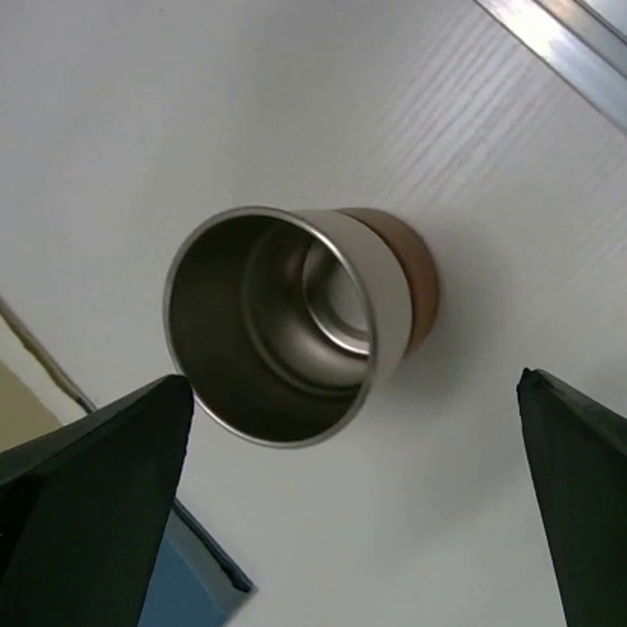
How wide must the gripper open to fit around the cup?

around 10.0 centimetres

